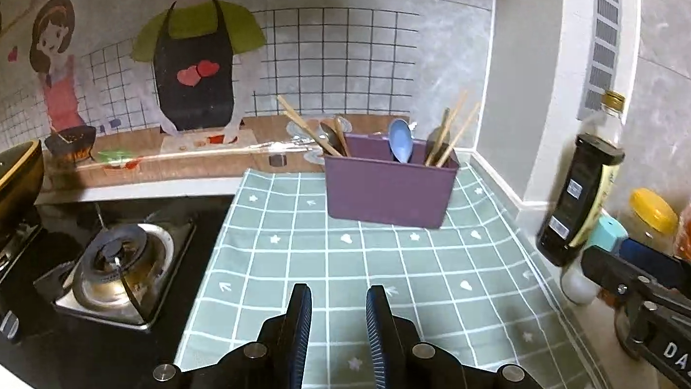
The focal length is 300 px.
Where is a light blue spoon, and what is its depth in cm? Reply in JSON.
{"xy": [401, 142], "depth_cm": 43.2}
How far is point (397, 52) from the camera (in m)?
0.46
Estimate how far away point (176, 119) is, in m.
0.51
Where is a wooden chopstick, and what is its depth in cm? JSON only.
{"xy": [293, 116], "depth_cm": 38.7}
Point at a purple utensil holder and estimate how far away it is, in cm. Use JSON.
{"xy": [369, 186], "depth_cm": 41.9}
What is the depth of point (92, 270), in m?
0.30
